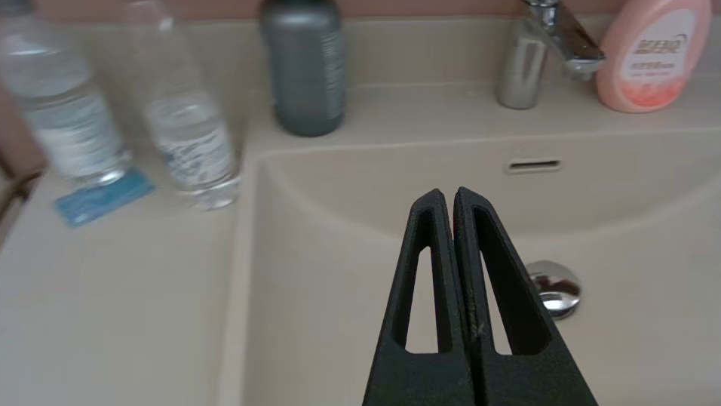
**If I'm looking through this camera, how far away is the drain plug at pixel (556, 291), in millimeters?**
about 481 millimeters

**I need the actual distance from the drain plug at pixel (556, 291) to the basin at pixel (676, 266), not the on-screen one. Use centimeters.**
about 14.4 centimeters

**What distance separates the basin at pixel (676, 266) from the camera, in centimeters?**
about 49.7 centimeters

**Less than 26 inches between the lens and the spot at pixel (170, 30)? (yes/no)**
yes

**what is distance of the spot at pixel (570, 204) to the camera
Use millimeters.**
about 534 millimeters

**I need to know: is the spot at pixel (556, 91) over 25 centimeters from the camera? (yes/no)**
yes

